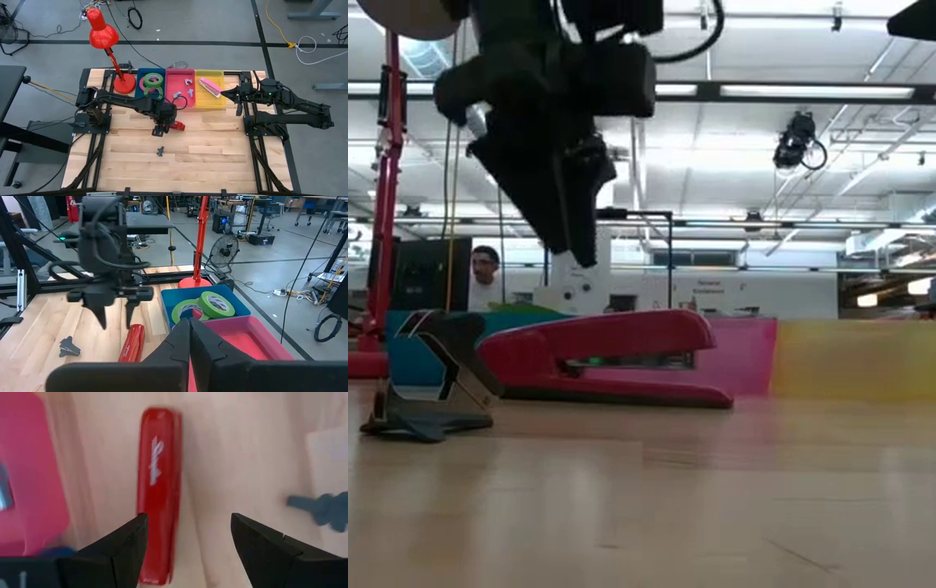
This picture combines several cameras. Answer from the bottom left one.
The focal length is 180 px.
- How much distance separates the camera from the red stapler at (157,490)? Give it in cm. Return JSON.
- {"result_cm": 14.5}
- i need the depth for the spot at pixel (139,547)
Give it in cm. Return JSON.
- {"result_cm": 8.6}
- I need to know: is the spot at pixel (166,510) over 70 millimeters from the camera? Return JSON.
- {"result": true}
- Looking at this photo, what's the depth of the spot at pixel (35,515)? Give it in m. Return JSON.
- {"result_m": 0.209}
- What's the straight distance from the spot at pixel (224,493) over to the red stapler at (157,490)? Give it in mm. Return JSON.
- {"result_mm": 89}
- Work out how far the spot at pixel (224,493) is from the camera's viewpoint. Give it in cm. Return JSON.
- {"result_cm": 20.0}
